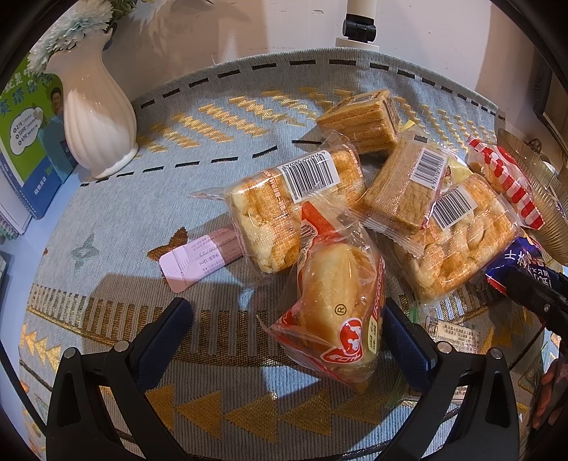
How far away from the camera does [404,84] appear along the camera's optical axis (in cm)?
16.7

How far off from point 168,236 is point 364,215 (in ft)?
0.424

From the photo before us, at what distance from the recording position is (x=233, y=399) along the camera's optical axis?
85mm

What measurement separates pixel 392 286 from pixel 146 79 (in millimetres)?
369

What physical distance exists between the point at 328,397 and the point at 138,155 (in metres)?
0.293

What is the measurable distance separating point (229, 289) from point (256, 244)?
0.129 ft

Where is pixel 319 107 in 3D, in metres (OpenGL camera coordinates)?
(0.040, 0.139, -0.202)

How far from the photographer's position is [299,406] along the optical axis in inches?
3.26

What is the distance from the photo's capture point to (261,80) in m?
0.186

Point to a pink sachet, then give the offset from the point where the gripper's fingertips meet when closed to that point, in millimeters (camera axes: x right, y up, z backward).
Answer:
(199,258), offset (-48, 23, 9)

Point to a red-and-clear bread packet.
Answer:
(333,308)

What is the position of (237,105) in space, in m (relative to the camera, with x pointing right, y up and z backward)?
(-0.050, 0.149, -0.208)

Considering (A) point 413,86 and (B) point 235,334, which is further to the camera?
(A) point 413,86

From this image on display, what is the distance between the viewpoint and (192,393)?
0.084 metres

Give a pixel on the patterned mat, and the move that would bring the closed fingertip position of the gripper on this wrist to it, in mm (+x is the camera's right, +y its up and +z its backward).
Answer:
(141,227), offset (-111, 43, -16)

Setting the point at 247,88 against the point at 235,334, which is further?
the point at 247,88

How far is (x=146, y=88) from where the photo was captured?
0.211 metres

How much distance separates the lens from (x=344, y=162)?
10.9cm

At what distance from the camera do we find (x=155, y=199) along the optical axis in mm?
164

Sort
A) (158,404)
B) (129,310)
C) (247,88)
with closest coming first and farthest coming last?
1. (158,404)
2. (129,310)
3. (247,88)
